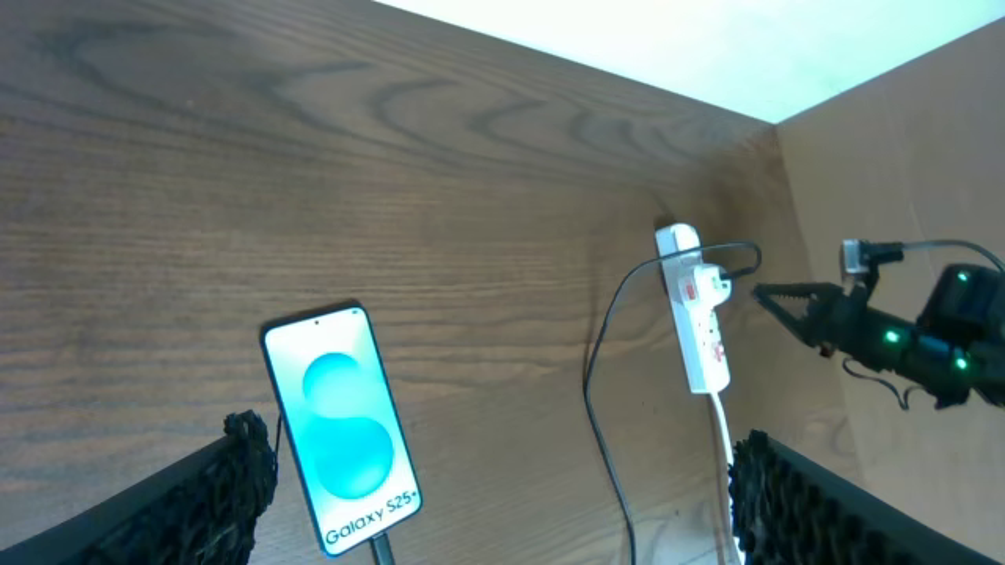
### If I poke the right side of the phone, as seen in the image, does it move closer to the white adapter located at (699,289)?
no

### A person stands across from the camera looking straight at it. To that person, is the phone on the left or right side of the white adapter?
right

### If the rule is 'grab the white adapter unless it is closer to the camera than the phone', should the white adapter be grabbed?
yes

